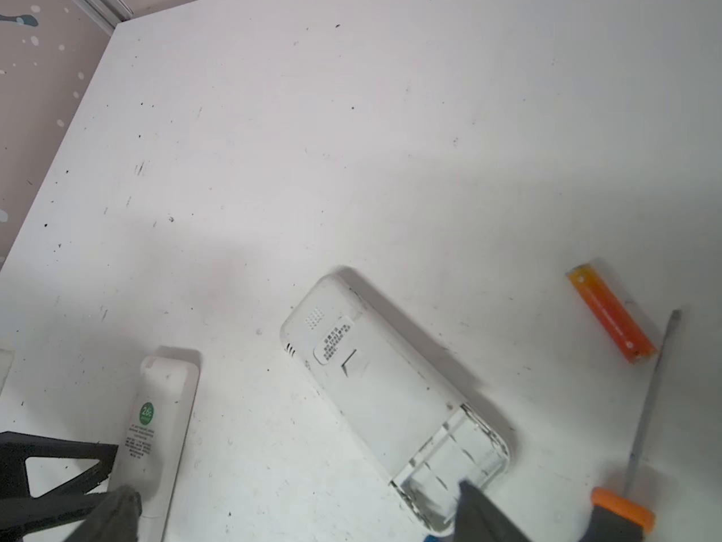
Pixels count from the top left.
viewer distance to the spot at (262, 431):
23.3 cm.
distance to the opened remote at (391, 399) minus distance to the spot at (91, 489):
-4.9 cm.
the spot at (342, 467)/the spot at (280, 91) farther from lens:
The spot at (280, 91).
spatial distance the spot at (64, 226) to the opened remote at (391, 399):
45.3 cm.
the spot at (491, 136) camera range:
24.3 cm.
